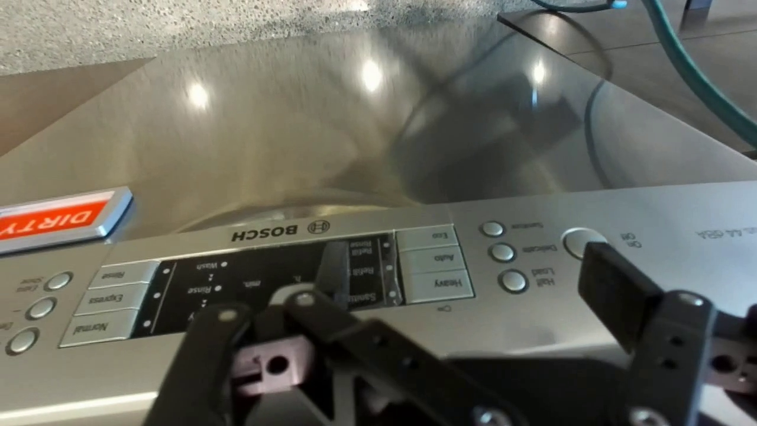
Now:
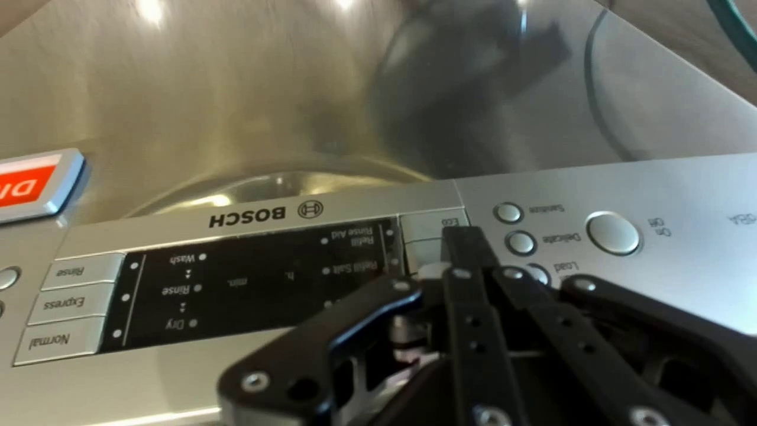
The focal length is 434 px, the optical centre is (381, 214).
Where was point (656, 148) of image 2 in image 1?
[638, 183]
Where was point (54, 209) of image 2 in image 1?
[104, 232]
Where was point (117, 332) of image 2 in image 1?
[147, 322]
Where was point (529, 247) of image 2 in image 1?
[509, 256]
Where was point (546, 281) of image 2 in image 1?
[524, 284]
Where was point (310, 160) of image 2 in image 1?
[324, 196]
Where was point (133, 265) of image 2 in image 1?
[166, 270]
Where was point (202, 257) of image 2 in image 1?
[224, 264]
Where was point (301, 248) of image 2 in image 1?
[309, 257]
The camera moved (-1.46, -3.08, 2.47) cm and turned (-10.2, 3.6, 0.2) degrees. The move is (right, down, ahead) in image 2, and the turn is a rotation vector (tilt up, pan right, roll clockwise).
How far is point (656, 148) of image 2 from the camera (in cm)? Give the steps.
Match in image 1: (638, 183)
Lens distortion: small
Without the rotation = (638, 183) rotated by (10.2, -3.6, -0.2) degrees = (609, 105)
Parallax in x = 609 - 656 = -47 px
Pixels from centre = 609 - 381 = 228 px
Depth = (focal length * move right - pixels from centre * move ahead) / parallax = (434 * (-1.46) - 228 * 2.47) / (-47) = (-633.64 - 563.16) / (-47) = -1196.8 / (-47) = 25.5 cm
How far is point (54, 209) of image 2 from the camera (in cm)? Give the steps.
Match in image 1: (104, 232)
Lens distortion: small
Without the rotation = (104, 232) rotated by (10.2, -3.6, -0.2) degrees = (61, 154)
Parallax in y = 154 - 209 = -55 px
Pixels from centre = 154 - 214 = -60 px
Depth = (focal length * move down - pixels from centre * move ahead) / parallax = (434 * (-3.08) - (-60) * 2.47) / (-55) = (-1336.72 - (-148.2)) / (-55) = -1188.52 / (-55) = 21.6 cm
